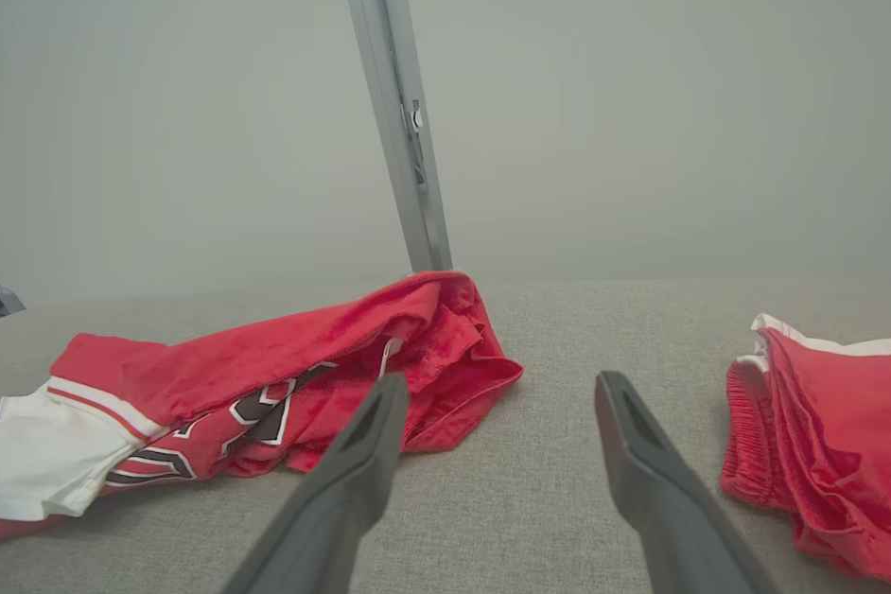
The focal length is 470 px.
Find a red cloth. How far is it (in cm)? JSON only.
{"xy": [253, 392], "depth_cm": 26.2}
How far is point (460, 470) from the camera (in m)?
0.270
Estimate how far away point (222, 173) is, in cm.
75.2
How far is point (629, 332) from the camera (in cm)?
37.7
